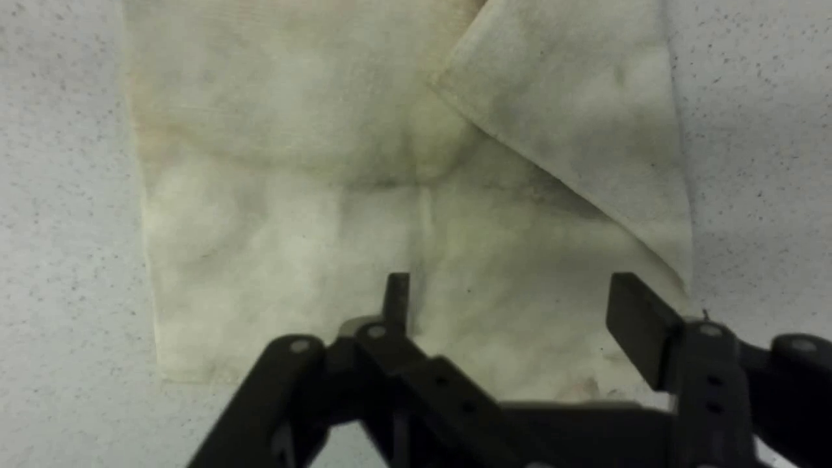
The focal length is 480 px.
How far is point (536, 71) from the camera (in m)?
0.20
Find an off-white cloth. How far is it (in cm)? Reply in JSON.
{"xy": [379, 137], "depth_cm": 21.1}
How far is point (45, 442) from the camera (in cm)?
29.0
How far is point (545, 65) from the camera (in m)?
0.20
